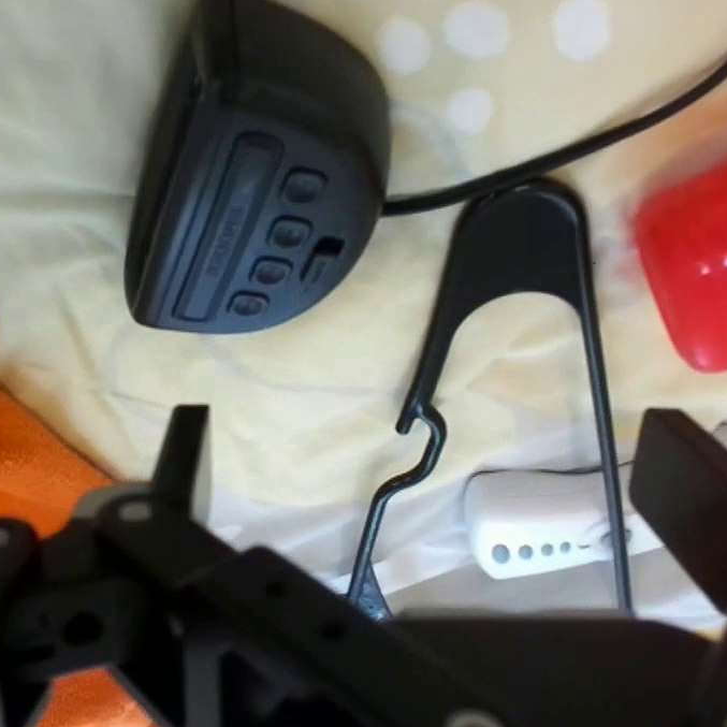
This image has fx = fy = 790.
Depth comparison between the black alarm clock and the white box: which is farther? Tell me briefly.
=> Probably the white box.
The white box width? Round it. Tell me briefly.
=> 6 cm wide.
